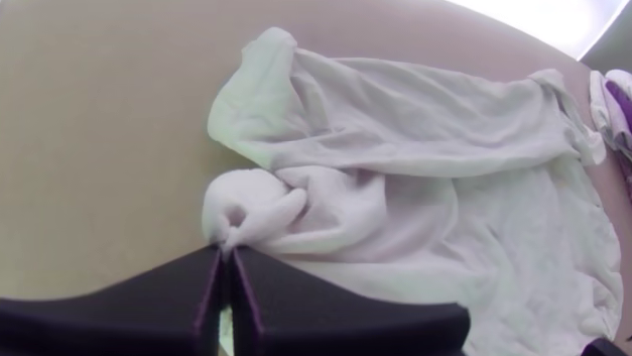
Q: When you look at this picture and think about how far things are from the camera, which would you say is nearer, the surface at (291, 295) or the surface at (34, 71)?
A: surface at (291, 295)
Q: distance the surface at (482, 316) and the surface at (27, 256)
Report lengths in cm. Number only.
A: 33.9
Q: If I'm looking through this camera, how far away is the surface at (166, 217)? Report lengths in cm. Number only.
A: 20.6
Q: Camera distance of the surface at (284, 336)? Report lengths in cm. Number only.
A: 4.0
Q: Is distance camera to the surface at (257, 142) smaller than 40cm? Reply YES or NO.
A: YES
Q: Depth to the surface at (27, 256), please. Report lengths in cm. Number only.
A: 16.0
